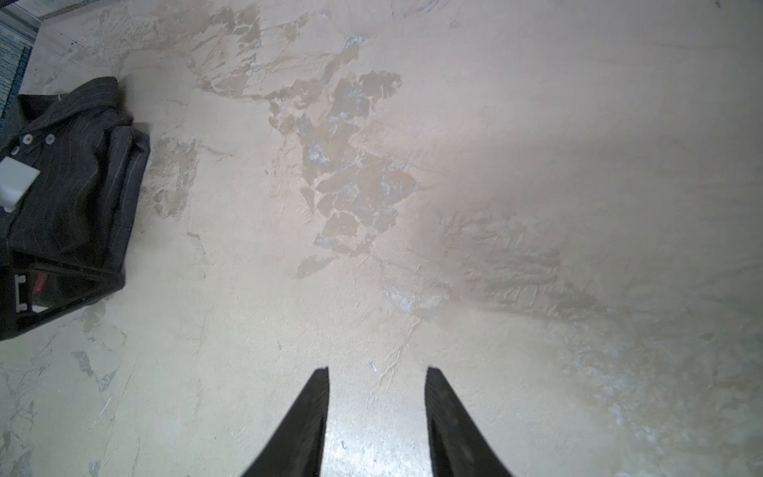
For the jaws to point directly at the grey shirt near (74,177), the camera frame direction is up.
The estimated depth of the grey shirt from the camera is 287 mm.
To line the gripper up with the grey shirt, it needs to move 321 mm to the left.
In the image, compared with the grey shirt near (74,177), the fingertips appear lower.
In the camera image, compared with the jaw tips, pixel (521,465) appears lower.
